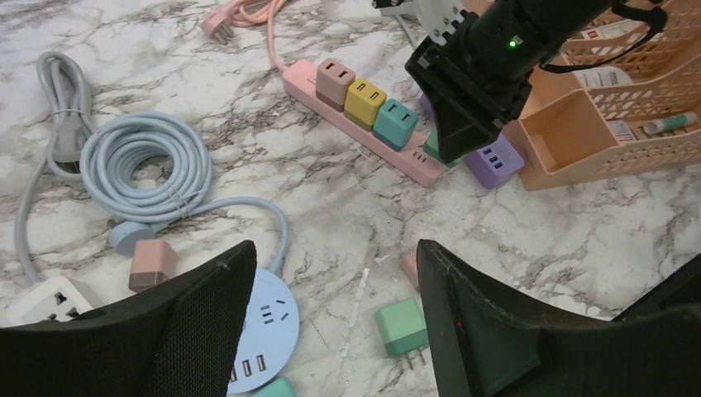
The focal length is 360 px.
Prompt: After mirroring the image left-to-right, on which side of the gripper, right or left, would the green plug at <400, 320> sit?
Response: Left

Prompt: After a quarter turn clockwise of the image, which of the pink power strip at <412, 161> or the green plug at <400, 320> lies closer to the right edge?
Response: The pink power strip

Prompt: Would the purple power strip at <495, 161> have to move rightward in the picture to reach its centre?
Response: No

Prompt: Want the purple power strip at <495, 161> closer to the image centre? Push it from which side, right or left?
Response: Right

